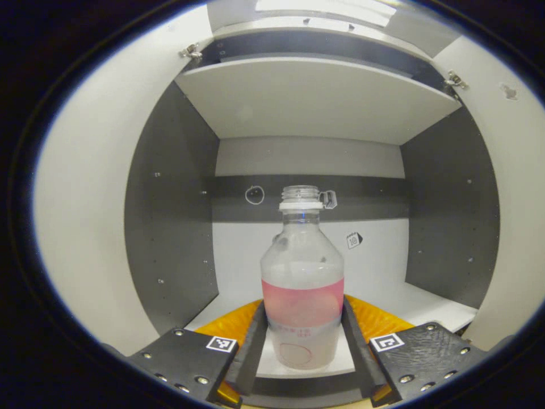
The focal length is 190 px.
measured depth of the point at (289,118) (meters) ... 0.349
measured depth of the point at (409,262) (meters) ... 0.364
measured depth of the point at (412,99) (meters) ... 0.204
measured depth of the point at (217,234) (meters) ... 0.412
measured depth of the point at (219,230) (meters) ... 0.413
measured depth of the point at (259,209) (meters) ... 0.416
